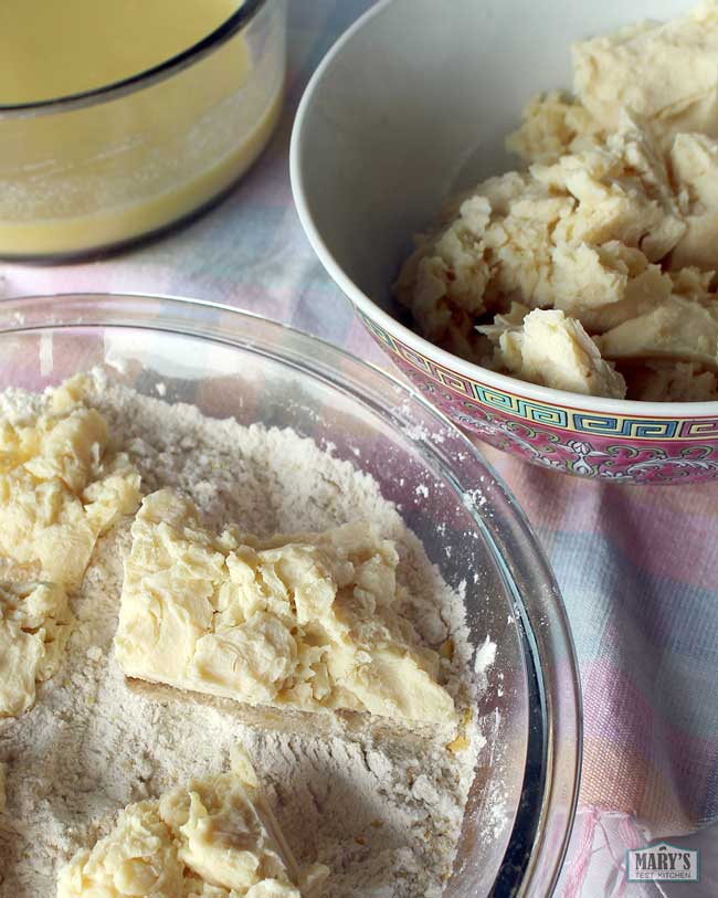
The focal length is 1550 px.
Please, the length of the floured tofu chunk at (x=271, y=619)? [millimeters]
88 mm
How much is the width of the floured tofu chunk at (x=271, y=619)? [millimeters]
47 mm
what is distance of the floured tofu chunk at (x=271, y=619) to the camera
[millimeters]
419 mm
